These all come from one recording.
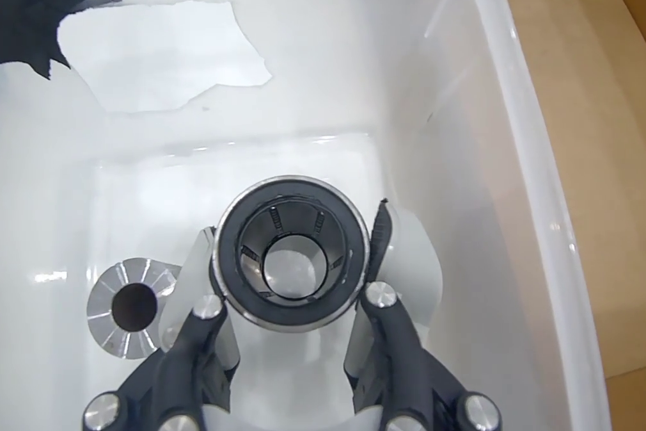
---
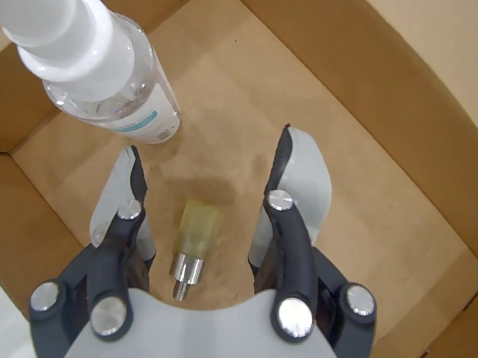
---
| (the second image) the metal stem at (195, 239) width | 21 mm. |
